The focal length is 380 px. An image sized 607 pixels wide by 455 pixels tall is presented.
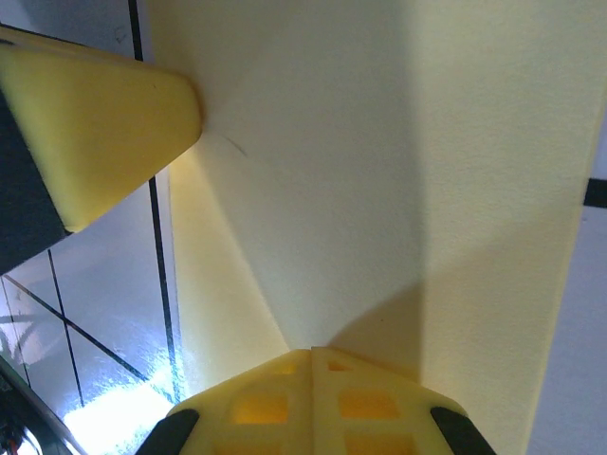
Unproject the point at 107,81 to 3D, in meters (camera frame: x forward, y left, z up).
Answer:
(0.072, 0.038, 0.029)

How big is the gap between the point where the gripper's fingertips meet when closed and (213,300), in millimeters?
39

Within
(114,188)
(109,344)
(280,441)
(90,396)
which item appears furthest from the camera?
(90,396)

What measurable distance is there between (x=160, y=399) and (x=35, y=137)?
0.409ft

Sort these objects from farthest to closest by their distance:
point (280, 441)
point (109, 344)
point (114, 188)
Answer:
point (109, 344), point (114, 188), point (280, 441)

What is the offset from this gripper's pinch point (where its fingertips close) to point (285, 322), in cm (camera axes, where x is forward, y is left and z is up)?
(0.5, 0.7, 1.1)

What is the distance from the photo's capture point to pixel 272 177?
0.088 meters

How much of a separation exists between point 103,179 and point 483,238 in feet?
0.239

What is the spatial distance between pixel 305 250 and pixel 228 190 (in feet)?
0.091

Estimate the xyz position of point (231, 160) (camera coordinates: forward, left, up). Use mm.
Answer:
(95, 18, 18)

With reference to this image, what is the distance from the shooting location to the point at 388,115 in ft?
0.222

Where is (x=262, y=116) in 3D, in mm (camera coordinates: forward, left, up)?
(85, 9, 26)

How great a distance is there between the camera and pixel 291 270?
92mm

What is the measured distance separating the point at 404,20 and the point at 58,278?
7.95 inches

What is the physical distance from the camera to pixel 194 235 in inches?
4.40

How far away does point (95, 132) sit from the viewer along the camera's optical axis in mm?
72

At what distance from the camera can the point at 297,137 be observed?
8.1 cm

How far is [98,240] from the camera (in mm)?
152

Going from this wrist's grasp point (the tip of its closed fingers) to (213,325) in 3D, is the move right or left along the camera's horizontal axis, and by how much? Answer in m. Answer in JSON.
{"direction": "left", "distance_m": 0.030}

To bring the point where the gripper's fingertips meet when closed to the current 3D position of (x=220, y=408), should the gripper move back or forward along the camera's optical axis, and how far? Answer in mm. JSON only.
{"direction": "back", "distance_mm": 28}

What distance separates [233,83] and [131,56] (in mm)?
43

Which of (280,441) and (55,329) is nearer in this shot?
(280,441)

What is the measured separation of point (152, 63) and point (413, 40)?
0.075 metres

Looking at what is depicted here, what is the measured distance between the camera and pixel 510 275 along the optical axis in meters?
0.062

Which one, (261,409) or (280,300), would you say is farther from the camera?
(280,300)

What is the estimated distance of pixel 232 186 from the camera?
0.097 m
